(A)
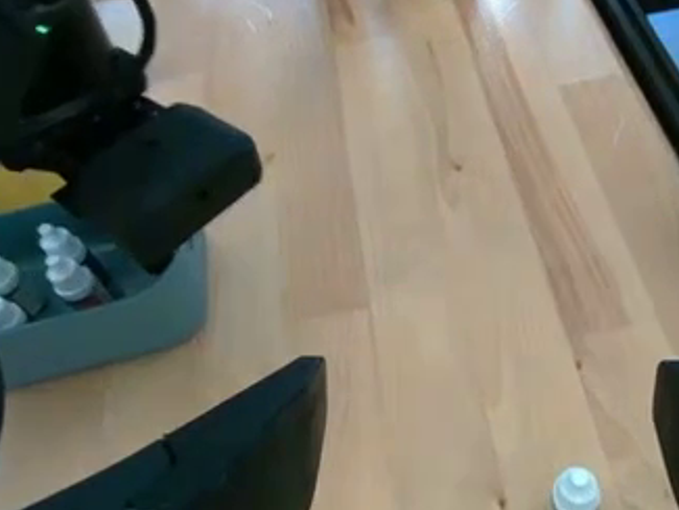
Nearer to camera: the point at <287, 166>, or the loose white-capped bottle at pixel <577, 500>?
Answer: The nearer one is the loose white-capped bottle at pixel <577, 500>.
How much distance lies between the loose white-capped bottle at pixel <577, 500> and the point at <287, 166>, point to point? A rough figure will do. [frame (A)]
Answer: Approximately 27 cm.
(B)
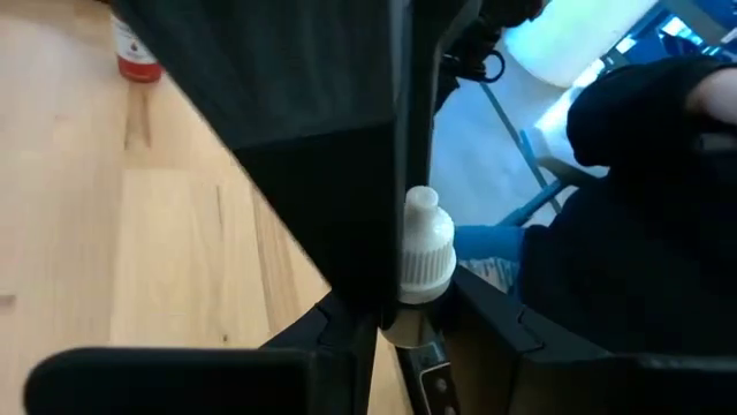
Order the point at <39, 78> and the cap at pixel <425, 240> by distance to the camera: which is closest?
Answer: Should be the cap at pixel <425, 240>.
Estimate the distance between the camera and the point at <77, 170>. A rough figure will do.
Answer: The point at <77, 170> sits about 27 cm away.
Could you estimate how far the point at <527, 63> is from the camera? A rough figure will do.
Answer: Close to 302 cm.
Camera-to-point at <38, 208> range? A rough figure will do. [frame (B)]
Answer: Roughly 25 cm.
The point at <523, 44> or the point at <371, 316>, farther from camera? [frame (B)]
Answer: The point at <523, 44> is the more distant one.
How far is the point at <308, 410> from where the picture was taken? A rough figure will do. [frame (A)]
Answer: That's 9 cm.
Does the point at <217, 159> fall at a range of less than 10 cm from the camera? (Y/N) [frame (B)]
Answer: N
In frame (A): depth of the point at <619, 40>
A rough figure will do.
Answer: It's roughly 45 cm from the lens.
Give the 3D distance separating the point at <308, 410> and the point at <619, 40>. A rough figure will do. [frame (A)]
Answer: About 44 cm apart.
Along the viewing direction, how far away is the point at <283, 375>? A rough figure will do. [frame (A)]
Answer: Depth: 10 cm.
